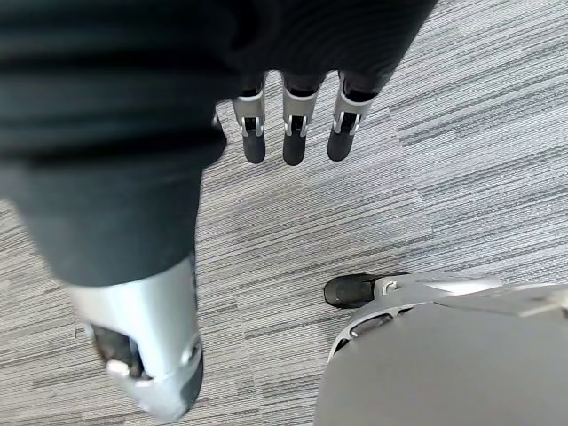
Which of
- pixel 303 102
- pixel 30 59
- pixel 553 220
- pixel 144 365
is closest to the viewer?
pixel 30 59

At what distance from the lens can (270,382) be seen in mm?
526

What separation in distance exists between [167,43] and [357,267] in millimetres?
514

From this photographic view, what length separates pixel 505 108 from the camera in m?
0.495

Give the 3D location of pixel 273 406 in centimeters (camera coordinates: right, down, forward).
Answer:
(-0.4, 35.4, 51.8)

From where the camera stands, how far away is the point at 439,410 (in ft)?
0.318

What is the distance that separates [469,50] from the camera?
1.706 ft

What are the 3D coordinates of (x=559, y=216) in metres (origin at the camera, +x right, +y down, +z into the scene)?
(0.494, -0.010, 0.459)

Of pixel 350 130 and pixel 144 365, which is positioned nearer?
pixel 144 365

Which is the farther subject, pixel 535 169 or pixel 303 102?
pixel 535 169

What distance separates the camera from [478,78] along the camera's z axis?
51.0 cm

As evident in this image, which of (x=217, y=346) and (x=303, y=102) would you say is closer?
(x=303, y=102)

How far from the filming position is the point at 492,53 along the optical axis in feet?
1.672

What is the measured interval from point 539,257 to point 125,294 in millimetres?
632

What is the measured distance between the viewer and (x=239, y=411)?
533 millimetres

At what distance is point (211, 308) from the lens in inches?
22.60

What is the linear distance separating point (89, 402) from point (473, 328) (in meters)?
0.807

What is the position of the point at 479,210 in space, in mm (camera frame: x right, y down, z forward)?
(373, -22, 490)

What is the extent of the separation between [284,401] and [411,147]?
54.9 centimetres

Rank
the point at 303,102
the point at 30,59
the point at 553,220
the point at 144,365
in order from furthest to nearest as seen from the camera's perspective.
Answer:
the point at 553,220
the point at 303,102
the point at 144,365
the point at 30,59

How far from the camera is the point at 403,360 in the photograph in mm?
130

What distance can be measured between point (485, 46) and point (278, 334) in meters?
0.693

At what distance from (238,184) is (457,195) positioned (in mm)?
434
